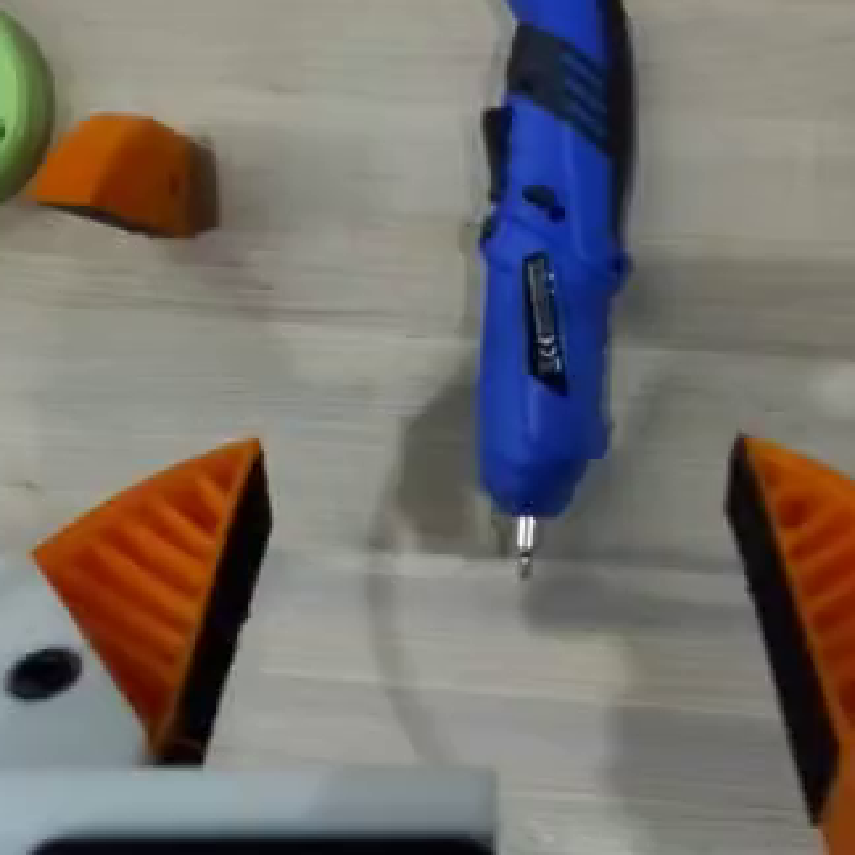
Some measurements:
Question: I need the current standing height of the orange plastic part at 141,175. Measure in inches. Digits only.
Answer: 3.4

